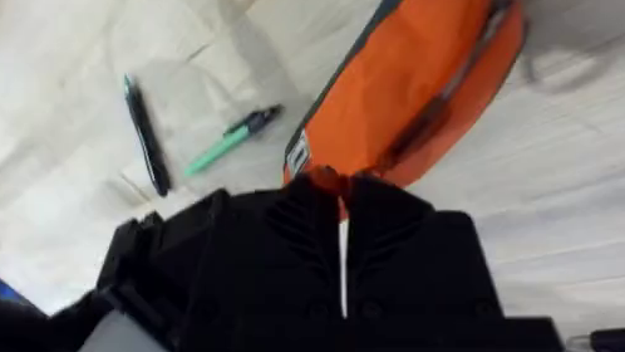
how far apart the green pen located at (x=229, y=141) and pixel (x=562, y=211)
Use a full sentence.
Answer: Taking depth into account, the green pen located at (x=229, y=141) and pixel (x=562, y=211) are 27 centimeters apart.
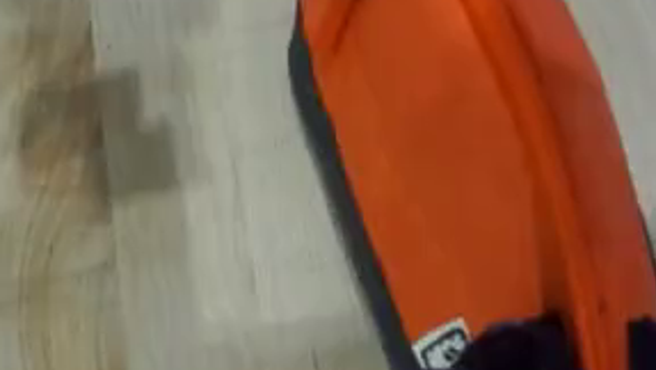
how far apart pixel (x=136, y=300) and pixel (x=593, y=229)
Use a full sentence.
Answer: Taking depth into account, pixel (x=136, y=300) and pixel (x=593, y=229) are 16 centimeters apart.
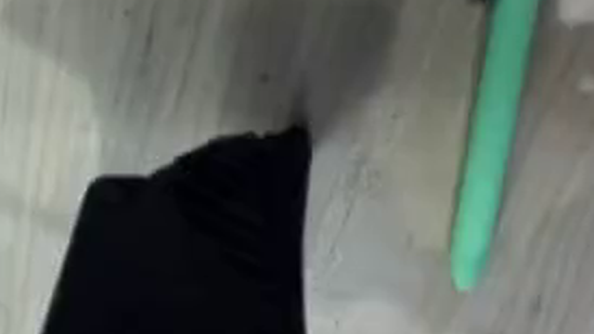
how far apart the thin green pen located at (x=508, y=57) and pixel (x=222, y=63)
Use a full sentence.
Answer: Taking depth into account, the thin green pen located at (x=508, y=57) and pixel (x=222, y=63) are 7 centimeters apart.
